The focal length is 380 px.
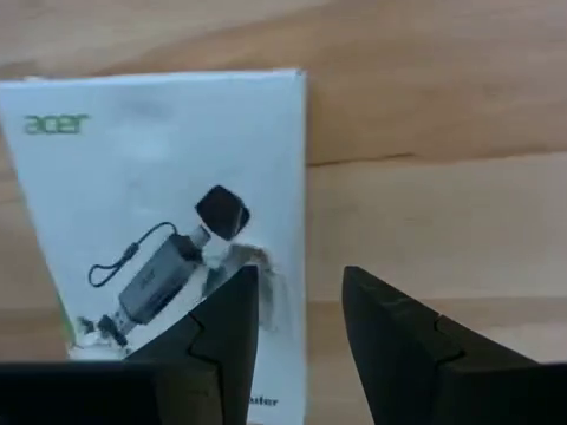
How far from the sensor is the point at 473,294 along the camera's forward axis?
168 millimetres

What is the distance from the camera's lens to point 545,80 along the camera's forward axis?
131 millimetres

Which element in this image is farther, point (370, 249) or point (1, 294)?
point (1, 294)

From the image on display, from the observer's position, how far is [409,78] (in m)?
0.133

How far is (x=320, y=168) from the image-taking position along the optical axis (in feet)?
0.481

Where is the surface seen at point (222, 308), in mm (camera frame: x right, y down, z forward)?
(-12, 19, 76)

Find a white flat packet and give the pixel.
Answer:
(163, 230)

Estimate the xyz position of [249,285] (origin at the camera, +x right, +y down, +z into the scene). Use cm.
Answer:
(-0.8, 1.8, 9.3)

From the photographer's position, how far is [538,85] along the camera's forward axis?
0.132 metres

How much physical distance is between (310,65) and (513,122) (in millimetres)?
74

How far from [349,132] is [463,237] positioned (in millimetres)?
64

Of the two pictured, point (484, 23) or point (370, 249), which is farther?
point (370, 249)

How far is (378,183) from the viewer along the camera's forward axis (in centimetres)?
14.9

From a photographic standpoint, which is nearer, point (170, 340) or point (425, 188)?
point (170, 340)

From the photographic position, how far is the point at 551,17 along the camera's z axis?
124 millimetres

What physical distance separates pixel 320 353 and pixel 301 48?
0.447 feet

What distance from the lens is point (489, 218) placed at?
15.3 cm

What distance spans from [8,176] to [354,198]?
14.4 cm
